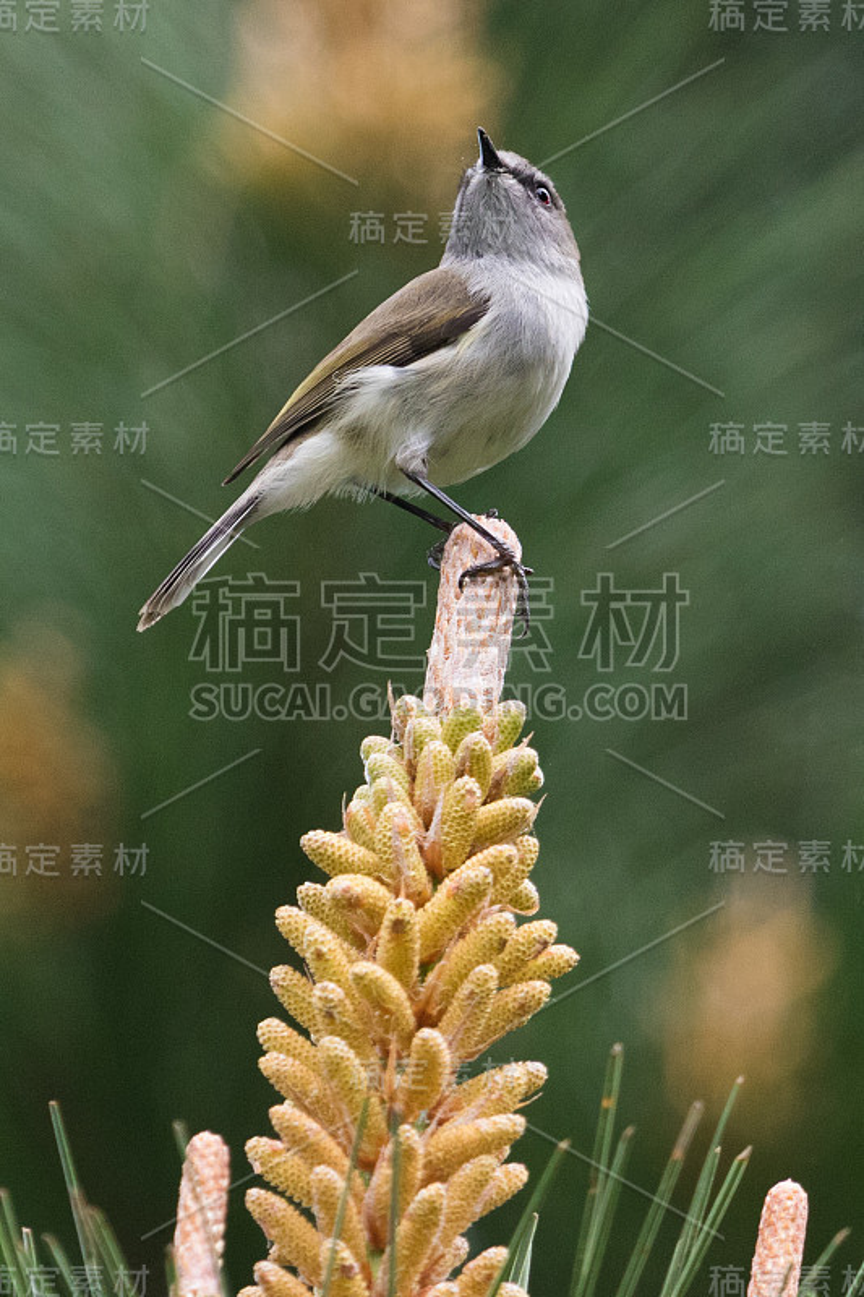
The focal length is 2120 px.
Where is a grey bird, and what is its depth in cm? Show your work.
Position in the image: (430, 373)
Edge pixels: (143, 626), (566, 218)
Size in the image = √((566 − 143)² + (626 − 218)²) = 588 px
Actual size ≈ 9.8 cm
Distance from the camera = focal length × actual size / size in the image = 2120 × 9.8 / 588 = 35.3 cm
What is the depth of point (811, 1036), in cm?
23.1
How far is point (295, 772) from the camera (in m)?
0.24
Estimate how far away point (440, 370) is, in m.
0.36
